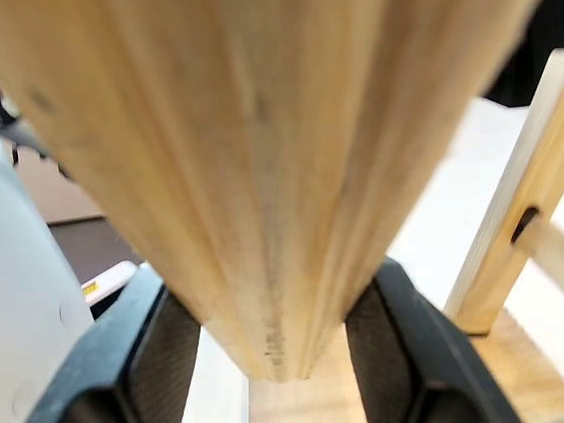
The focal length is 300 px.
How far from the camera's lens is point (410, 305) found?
6.3cm

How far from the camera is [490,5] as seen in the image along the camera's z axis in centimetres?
3.5

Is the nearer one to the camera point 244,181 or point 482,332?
point 244,181

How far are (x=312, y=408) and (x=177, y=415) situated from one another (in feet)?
0.593

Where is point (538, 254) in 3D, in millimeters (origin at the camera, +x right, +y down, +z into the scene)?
(163, 28, 190)

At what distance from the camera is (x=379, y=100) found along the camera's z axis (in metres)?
0.039

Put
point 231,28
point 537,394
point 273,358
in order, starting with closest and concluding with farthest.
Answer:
1. point 231,28
2. point 273,358
3. point 537,394

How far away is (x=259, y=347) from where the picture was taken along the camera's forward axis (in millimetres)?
81

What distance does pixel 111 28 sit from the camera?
3.4 cm

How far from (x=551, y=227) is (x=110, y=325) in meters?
0.234

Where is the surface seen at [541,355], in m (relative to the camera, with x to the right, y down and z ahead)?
(0.202, 0.112, 0.227)

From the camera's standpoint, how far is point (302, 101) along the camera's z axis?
1.50 inches

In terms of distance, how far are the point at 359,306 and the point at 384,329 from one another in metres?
0.012

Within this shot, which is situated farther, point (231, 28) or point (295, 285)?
point (295, 285)

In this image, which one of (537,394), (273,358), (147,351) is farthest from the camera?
(537,394)

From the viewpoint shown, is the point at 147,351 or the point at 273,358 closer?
the point at 147,351

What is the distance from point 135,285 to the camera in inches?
2.68

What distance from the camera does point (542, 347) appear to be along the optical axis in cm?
25.3

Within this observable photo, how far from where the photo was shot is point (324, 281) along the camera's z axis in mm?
63

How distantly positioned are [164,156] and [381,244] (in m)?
0.042

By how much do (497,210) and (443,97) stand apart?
21.0 cm

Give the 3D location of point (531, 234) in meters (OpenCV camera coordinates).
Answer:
(0.161, 0.015, 0.194)

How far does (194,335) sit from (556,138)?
0.721 feet
